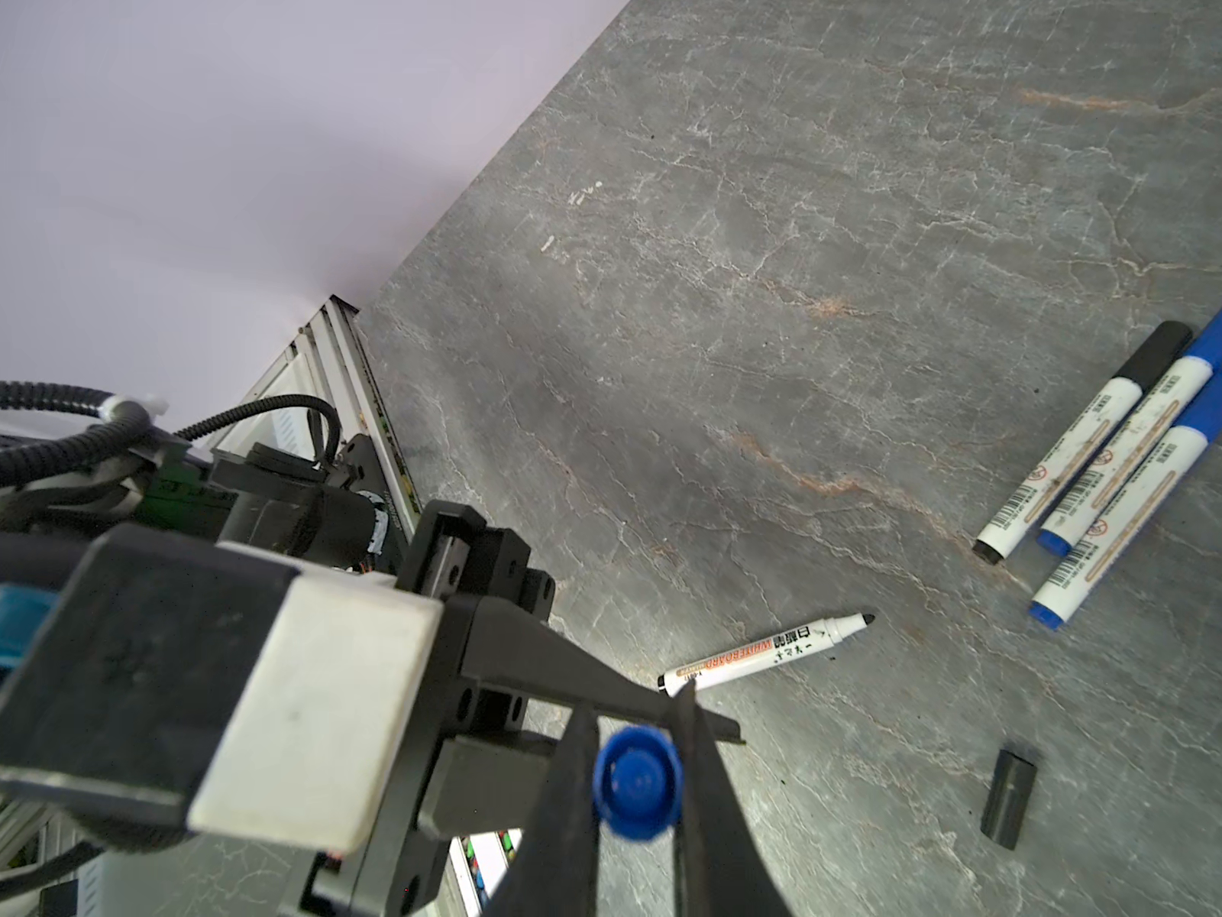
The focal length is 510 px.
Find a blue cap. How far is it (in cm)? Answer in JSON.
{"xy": [640, 769], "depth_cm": 7.2}
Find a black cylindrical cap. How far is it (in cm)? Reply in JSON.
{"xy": [1165, 345], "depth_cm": 24.4}
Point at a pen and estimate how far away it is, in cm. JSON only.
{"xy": [1119, 396], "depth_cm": 24.3}
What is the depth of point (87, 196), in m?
0.465
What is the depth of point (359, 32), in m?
0.481
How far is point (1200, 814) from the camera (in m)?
0.203
